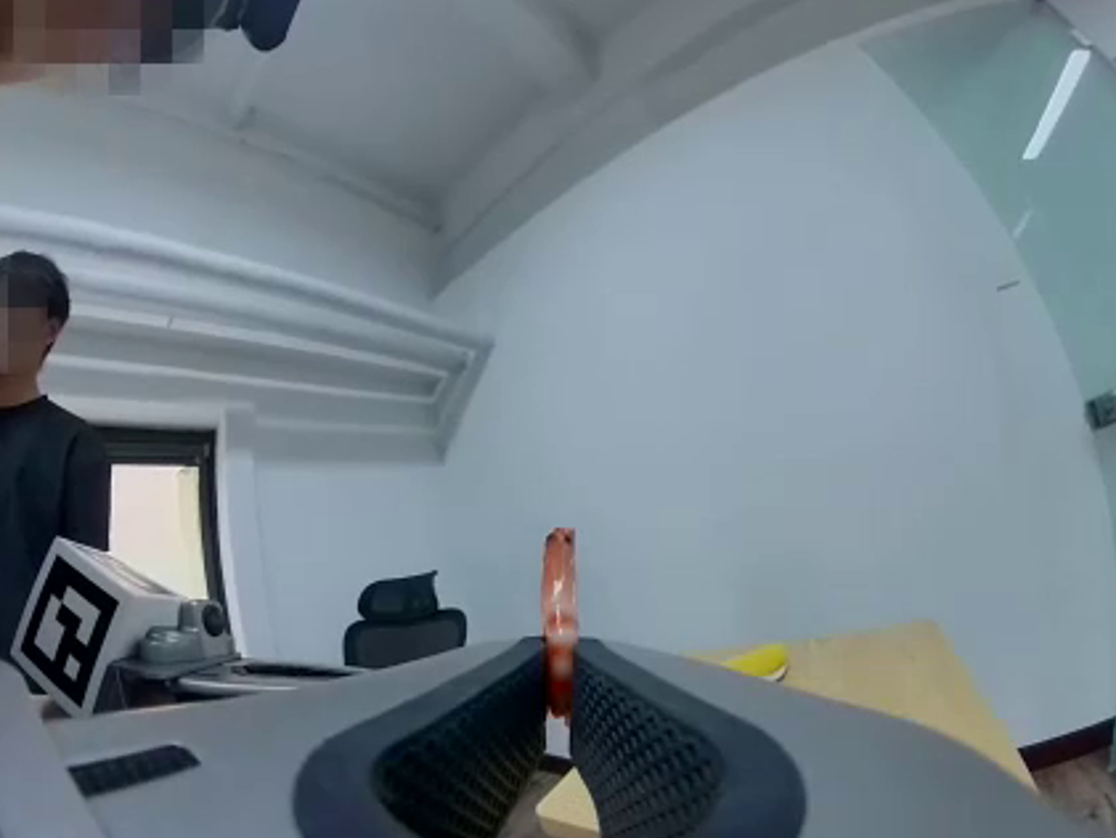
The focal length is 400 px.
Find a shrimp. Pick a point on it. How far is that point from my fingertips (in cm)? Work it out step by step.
Where the fingertips would meet: at (547, 642), depth ≈ 10.7 cm
Shrimp: at (558, 598), depth ≈ 11.1 cm
Forward = object depth - fingertip depth = 11.1 - 10.7 = 0.4 cm
Right of the fingertips ≈ 0.3 cm
Down from the fingertips ≈ -1.2 cm
Distance = √(forward² + right² + down²) = √(0.4² + 0.3² + (-1.2)²) = 1.3 cm
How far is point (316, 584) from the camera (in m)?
1.44
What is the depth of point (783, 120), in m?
1.04
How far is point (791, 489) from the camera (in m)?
1.09
